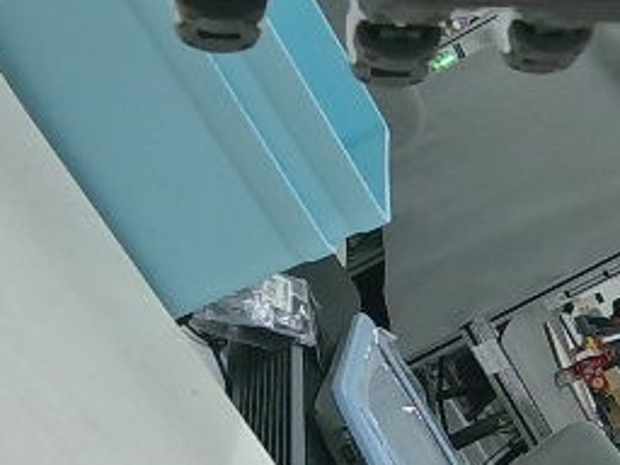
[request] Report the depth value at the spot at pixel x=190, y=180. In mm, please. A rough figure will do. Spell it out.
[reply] Five hundred fifty-four millimetres.
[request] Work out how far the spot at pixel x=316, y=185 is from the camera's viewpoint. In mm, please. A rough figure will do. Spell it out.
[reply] Five hundred fifty-nine millimetres.
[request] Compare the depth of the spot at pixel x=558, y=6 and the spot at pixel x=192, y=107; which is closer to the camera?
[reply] The spot at pixel x=558, y=6.
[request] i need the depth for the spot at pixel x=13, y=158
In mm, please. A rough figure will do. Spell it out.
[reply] Five hundred five millimetres.
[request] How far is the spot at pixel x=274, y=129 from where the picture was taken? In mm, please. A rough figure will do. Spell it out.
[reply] Five hundred fifty-two millimetres.
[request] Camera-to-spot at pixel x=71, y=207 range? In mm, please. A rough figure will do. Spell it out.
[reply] Five hundred thirty-four millimetres.
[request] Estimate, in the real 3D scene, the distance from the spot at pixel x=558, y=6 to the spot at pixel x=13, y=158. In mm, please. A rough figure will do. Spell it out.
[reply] Four hundred thirty-eight millimetres.
